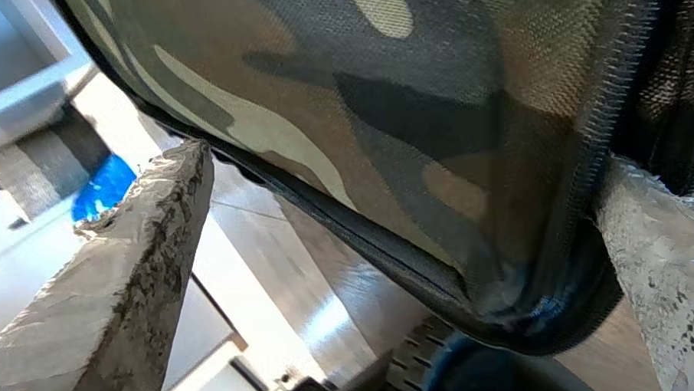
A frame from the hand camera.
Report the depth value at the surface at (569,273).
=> Around 146mm.
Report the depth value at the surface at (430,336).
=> Around 505mm.
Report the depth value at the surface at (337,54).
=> Around 148mm.
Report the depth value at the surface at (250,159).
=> Around 255mm.
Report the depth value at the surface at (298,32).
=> Around 153mm.
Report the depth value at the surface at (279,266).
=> Around 1074mm.
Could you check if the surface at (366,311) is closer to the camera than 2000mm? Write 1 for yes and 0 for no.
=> 1
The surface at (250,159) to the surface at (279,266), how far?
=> Around 843mm.
